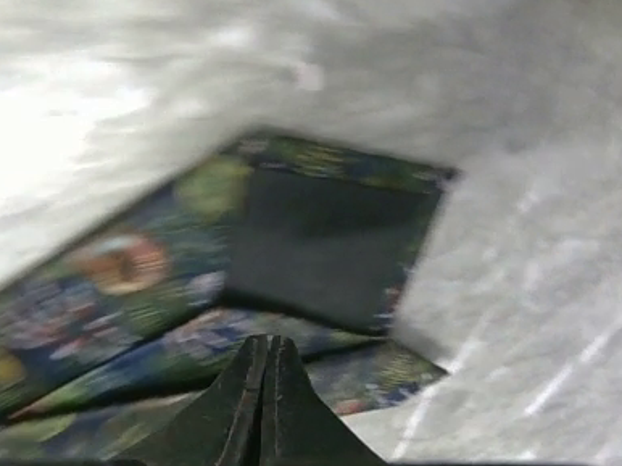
Find the distance between the surface at 555,339 and the camera. (in inches) No need to be exact. 9
I'd like to know which is nearer the camera: the surface at 347,457 or the surface at 91,176. surface at 347,457
Need the farther of the surface at 131,63 and the surface at 70,402 from the camera. surface at 70,402
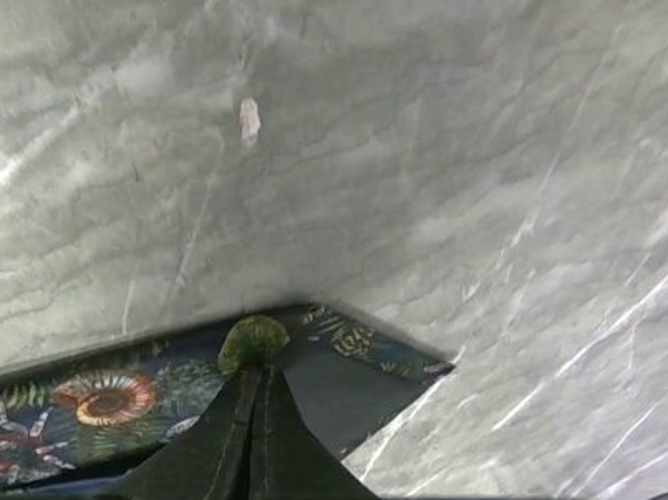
Find the distance between the surface at 191,328 and the camera. (in inches) No need to be exact. 5
I'd like to know which is nearer the camera: the surface at 0,48 or the surface at 527,409. surface at 0,48
Need the farther of the surface at 615,52 and the surface at 60,27 from the camera. surface at 615,52
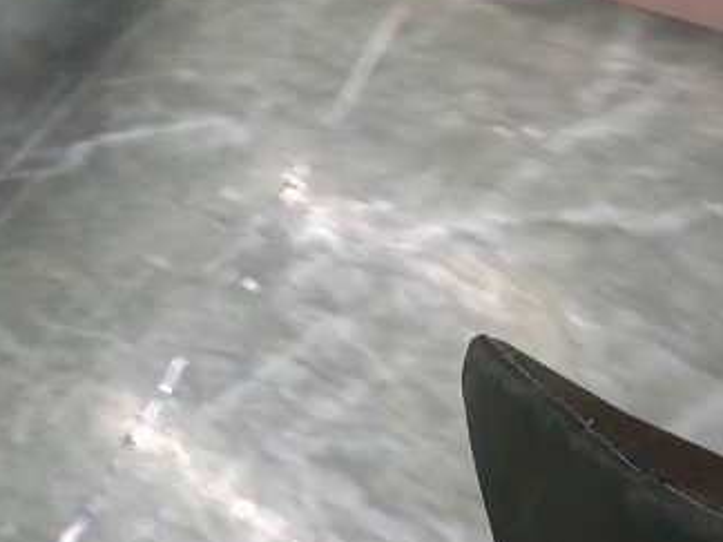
Find the distance between the surface at 99,357 and the camera. (in inches) No need to be exact. 15
I'd like to know which is nearer the camera: the surface at 596,357 or the surface at 65,172. surface at 596,357
Need the farther of the surface at 114,482 and the surface at 567,494 from the camera. surface at 114,482
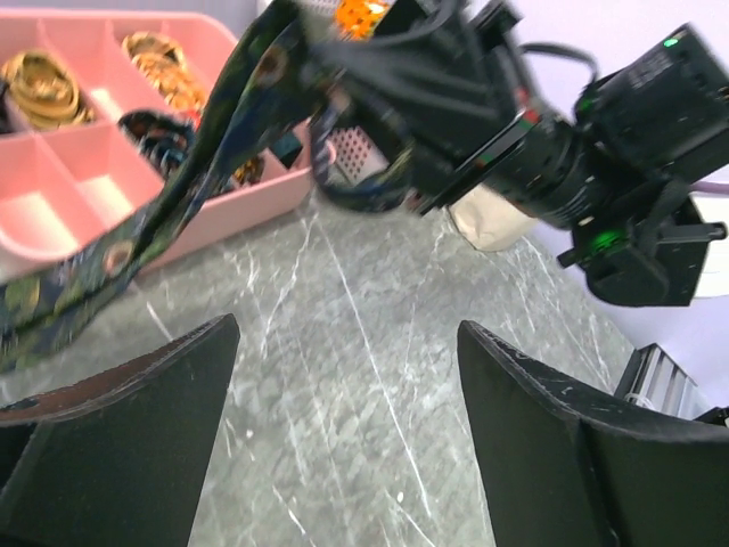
Find the distance between the surface at 605,34 and the camera. (in inches) No need to be exact. 25
I'd like to know which is nearer the camera: the surface at 473,40 or the surface at 26,515. surface at 26,515
Need the farther of the surface at 456,315 and the surface at 165,400 from the camera. surface at 456,315
